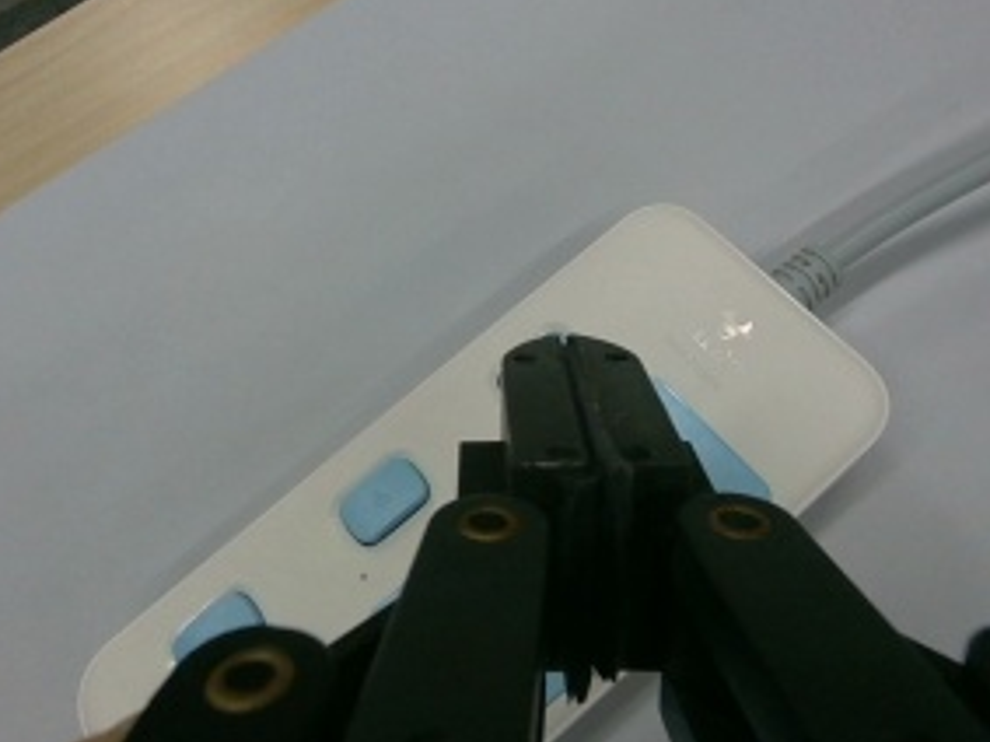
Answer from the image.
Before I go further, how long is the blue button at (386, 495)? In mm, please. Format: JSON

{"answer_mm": 18}

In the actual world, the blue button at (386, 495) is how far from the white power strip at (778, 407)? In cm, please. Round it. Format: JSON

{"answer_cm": 8}

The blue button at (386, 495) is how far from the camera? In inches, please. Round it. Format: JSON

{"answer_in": 6}

